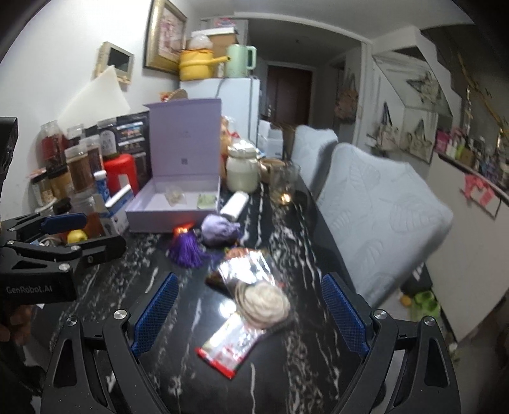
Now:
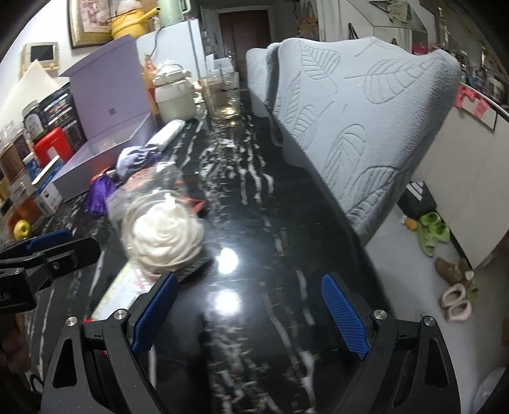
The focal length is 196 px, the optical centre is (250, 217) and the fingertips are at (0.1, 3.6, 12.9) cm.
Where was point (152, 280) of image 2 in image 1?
[256, 329]
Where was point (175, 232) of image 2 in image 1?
[276, 303]
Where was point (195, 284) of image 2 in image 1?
[279, 333]
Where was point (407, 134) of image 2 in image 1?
[406, 262]
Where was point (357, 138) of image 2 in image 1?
[376, 251]
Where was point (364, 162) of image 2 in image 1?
[377, 268]
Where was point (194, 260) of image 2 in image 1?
[283, 320]
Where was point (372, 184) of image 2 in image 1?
[378, 284]
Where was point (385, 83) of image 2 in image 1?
[404, 218]
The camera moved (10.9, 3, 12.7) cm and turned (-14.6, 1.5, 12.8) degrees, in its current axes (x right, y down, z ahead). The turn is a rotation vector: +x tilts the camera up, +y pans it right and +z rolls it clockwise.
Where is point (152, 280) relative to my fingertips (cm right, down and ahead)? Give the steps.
Match in image 1: (256, 329)
Lens distortion: too large to triangulate
Estimated depth ≈ 13.9 cm
Right of the camera ≈ -7.9 cm
Down from the camera ≈ 5.1 cm
From the fingertips = (right, down, depth) - fingertips = (-7.9, 5.1, 13.9) - (0.1, 3.6, 12.9) = (-8.0, 1.5, 1.0) cm
Would the fingertips close on that exact spot? no
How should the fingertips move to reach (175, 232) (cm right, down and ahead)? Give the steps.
Match in image 1: (276, 303)
Lens distortion: too large to triangulate
Estimated depth ≈ 14.9 cm
Right of the camera ≈ -6.0 cm
Down from the camera ≈ 1.2 cm
From the fingertips = (right, down, depth) - fingertips = (-6.0, 1.2, 14.9) - (0.1, 3.6, 12.9) = (-6.1, -2.4, 2.0) cm
Would the fingertips close on that exact spot? no
